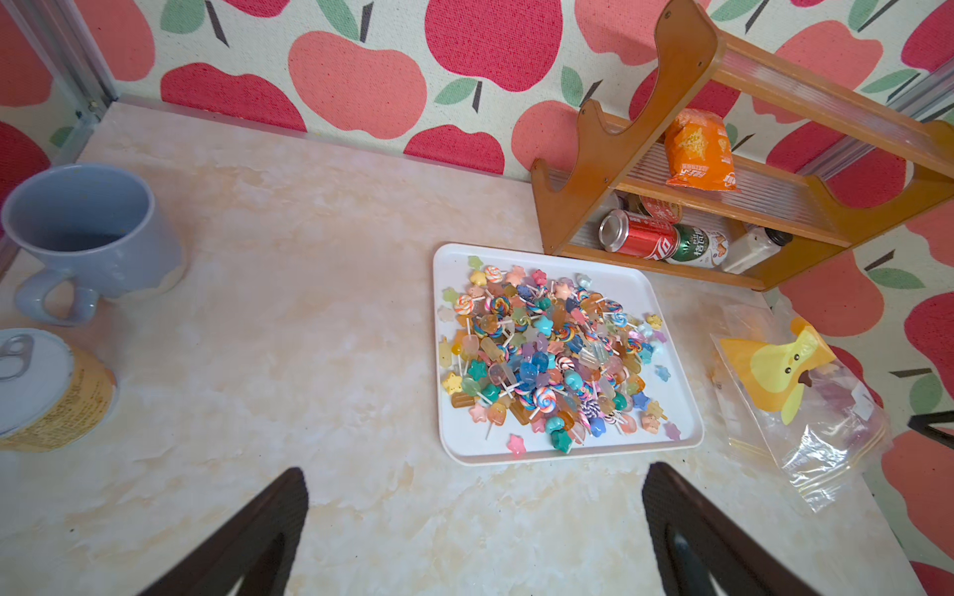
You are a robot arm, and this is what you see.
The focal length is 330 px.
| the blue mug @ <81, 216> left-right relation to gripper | Left |
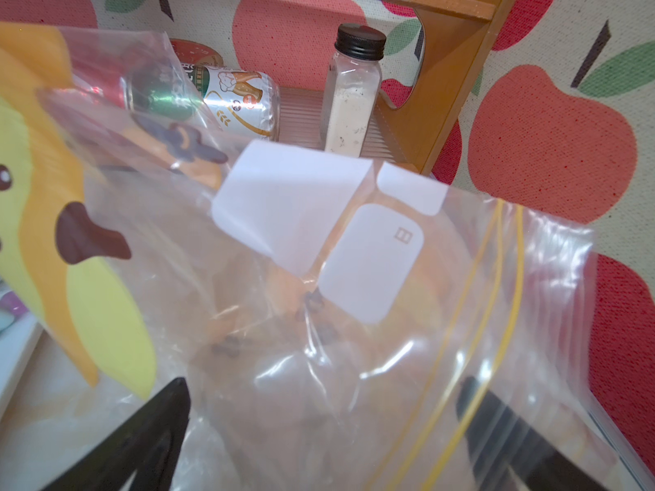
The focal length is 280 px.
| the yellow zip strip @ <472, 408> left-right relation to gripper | Right |
